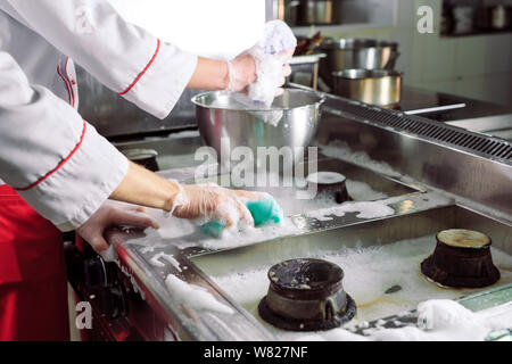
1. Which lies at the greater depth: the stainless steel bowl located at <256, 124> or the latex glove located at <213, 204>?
The stainless steel bowl
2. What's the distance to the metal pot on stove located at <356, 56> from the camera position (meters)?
Approximately 2.5m
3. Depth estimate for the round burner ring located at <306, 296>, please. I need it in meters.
Approximately 1.4m
